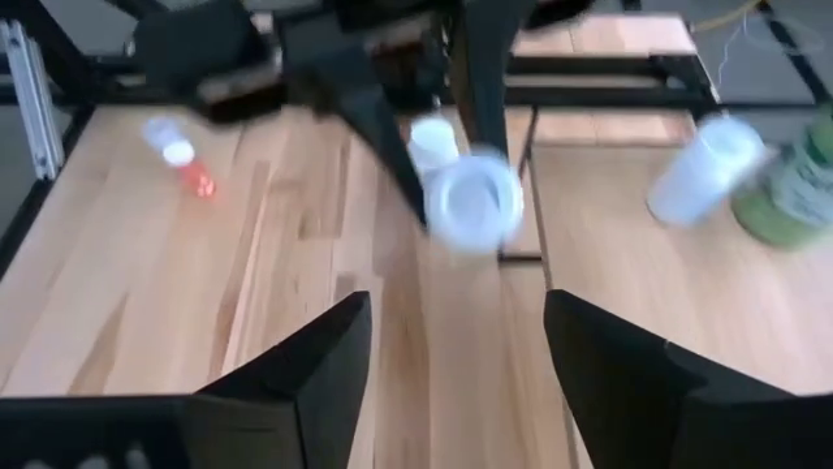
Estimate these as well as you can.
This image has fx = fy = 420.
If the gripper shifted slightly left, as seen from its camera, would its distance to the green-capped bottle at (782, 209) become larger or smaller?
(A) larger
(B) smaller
A
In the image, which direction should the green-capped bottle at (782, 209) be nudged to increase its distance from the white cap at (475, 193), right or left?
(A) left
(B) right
B
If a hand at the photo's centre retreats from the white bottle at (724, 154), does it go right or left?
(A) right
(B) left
B
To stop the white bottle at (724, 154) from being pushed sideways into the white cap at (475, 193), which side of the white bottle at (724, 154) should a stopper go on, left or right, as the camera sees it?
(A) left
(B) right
A
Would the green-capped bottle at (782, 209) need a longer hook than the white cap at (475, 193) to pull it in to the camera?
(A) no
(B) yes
B
